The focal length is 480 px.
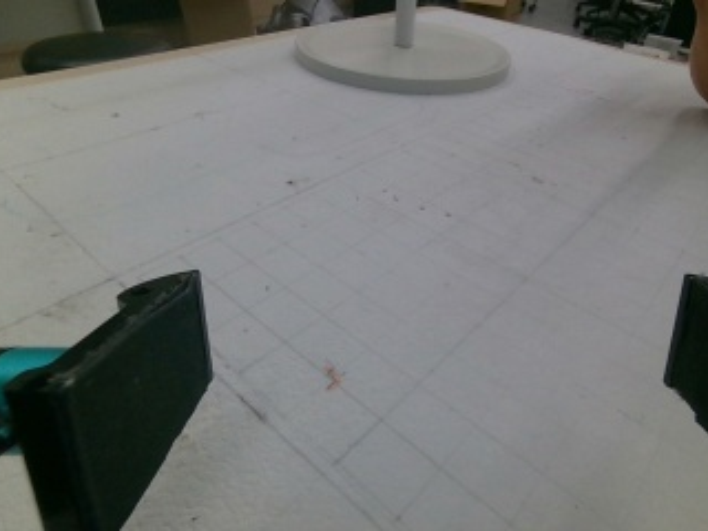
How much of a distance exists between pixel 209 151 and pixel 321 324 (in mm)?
166

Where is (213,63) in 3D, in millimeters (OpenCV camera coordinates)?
(-127, -184, 445)

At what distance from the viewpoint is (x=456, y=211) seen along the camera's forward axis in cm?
25.7

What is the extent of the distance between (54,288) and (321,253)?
0.109m

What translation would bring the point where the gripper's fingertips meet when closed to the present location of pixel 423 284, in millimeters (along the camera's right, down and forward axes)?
(13, 1, 96)

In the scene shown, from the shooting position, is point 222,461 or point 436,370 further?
point 436,370

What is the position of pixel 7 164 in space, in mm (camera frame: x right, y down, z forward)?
(-193, -56, 281)

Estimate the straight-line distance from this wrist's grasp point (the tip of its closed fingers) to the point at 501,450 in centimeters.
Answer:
6.7

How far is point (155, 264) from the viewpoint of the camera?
21.4cm

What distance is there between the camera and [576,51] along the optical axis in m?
0.547

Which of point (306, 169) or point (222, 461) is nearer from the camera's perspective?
point (222, 461)

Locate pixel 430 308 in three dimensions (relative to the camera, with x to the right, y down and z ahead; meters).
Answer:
(0.032, 0.018, 0.196)

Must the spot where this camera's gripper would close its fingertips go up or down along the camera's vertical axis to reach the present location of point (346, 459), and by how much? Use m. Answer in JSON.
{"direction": "down", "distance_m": 0.050}

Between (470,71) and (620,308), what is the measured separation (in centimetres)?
28.8

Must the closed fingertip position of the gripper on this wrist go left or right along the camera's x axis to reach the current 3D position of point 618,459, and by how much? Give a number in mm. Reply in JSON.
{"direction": "right", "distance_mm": 65}

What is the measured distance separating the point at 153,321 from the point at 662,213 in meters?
0.283

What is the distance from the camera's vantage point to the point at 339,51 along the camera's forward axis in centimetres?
44.6

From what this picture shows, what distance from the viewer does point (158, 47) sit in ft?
3.749

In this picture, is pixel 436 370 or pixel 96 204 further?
pixel 96 204

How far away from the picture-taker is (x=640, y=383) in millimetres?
167

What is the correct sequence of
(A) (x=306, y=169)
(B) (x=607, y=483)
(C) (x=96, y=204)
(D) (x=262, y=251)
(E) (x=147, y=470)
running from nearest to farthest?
1. (E) (x=147, y=470)
2. (B) (x=607, y=483)
3. (D) (x=262, y=251)
4. (C) (x=96, y=204)
5. (A) (x=306, y=169)

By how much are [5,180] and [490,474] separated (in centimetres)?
28.0

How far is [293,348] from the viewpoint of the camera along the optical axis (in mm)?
178

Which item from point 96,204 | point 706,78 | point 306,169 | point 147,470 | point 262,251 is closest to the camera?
point 147,470

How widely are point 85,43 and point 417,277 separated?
1243mm

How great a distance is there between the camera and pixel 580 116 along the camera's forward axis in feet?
1.245

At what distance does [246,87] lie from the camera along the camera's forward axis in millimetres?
396
